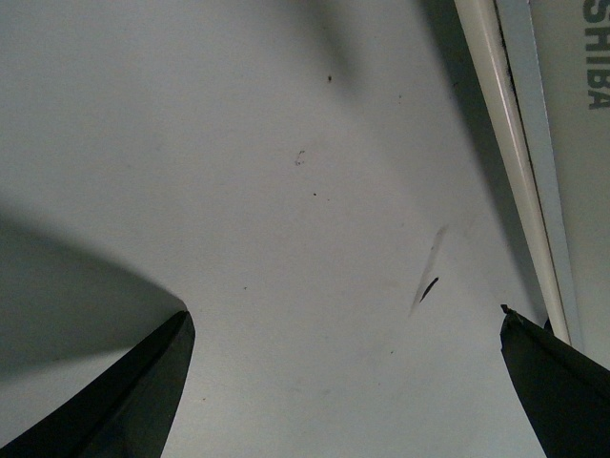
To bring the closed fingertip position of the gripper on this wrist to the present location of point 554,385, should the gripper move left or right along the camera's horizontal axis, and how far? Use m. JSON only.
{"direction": "right", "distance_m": 0.044}

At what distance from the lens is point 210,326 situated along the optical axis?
0.105m

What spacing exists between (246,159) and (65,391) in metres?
0.069

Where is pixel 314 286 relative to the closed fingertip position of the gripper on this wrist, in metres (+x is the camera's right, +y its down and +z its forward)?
(-0.006, -0.004, 0.024)

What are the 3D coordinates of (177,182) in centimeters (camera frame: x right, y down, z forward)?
(-2.9, -1.2, 8.7)

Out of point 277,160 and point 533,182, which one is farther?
point 533,182

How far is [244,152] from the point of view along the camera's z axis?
3.71 inches

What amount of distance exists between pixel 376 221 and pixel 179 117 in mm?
77

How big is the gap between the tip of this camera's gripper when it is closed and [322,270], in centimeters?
2.6

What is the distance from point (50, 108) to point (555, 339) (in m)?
0.115

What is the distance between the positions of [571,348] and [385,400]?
0.385ft

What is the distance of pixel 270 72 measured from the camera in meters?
0.091

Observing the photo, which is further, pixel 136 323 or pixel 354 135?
pixel 354 135

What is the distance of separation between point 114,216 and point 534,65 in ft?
0.337

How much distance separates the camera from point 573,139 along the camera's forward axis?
102mm

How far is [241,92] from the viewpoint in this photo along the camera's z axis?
0.088 metres

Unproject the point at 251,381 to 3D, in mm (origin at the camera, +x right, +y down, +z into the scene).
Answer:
(-17, 47, 123)

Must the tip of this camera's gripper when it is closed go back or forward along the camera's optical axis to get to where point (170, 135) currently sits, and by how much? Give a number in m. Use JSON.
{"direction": "back", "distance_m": 0.020}

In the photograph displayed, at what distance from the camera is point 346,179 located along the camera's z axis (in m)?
0.119

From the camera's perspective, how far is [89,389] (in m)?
0.069

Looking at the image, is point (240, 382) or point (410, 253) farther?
point (410, 253)

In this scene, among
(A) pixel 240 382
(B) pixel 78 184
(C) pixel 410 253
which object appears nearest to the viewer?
(B) pixel 78 184

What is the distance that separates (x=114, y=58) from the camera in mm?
71

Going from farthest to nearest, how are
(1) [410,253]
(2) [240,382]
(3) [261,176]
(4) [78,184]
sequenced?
(1) [410,253], (2) [240,382], (3) [261,176], (4) [78,184]

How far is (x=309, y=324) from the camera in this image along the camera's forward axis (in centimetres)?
13.1

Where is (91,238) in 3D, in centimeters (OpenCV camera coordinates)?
(-4.5, 0.1, 8.0)

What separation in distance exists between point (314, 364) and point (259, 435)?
3.1cm
